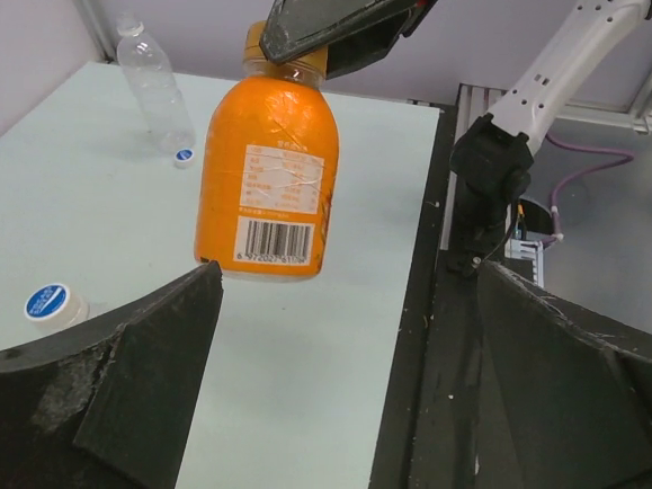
Suppose the cap at (54, 308) and the bottle at (273, 140) swapped spots. In the image, which side of the cap at (54, 308) would the bottle at (273, 140) then be on: right or left?
A. left
B. right
Answer: A
Which direction, right or left, would the cap at (54, 308) need to go to end up on the other side of the bottle at (273, 140) as seen by the camera?
A. right
B. left
Answer: A
